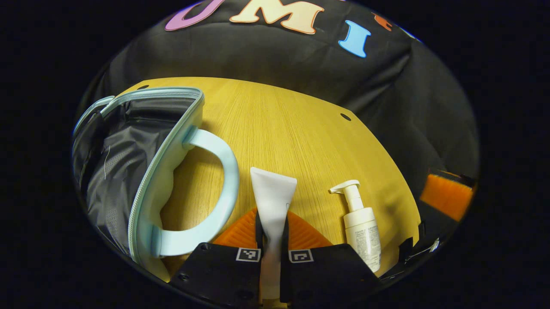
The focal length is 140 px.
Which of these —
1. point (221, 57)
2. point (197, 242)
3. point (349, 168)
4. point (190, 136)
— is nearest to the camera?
point (197, 242)

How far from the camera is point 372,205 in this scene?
0.192m

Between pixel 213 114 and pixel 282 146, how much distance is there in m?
0.153

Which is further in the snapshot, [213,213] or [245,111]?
[245,111]

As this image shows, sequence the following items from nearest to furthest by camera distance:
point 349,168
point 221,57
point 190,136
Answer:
1. point 190,136
2. point 349,168
3. point 221,57

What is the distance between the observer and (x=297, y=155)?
22.6 cm

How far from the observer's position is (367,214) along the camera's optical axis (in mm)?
130

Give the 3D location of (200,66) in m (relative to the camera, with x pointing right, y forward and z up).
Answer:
(-0.316, 0.398, 0.434)

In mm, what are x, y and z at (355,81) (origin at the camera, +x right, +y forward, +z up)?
(411, 513, 432)

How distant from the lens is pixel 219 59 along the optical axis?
0.392m

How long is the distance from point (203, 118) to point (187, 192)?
0.166 m

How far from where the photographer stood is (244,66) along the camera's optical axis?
17.47 inches

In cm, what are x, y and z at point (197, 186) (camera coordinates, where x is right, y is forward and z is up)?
(-8.4, 13.0, -3.8)

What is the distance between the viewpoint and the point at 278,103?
14.52 inches

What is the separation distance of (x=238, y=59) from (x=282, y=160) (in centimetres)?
52.0

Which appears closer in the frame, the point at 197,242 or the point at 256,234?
the point at 197,242

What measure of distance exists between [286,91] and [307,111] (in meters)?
0.179

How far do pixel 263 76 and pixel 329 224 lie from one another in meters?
0.609

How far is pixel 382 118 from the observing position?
23.75 inches

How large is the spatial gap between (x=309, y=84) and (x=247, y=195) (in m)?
0.609

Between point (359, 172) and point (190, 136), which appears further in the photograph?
point (359, 172)

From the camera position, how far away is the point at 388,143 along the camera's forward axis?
0.676m

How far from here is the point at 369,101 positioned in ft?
1.921
